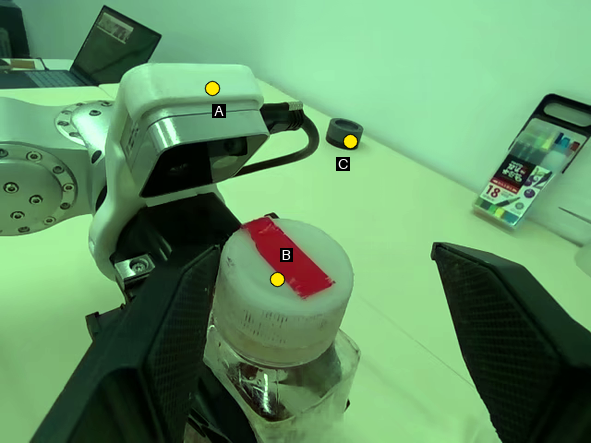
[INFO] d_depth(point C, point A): 0.55 meters
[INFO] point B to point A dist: 0.06 meters
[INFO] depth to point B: 0.10 meters
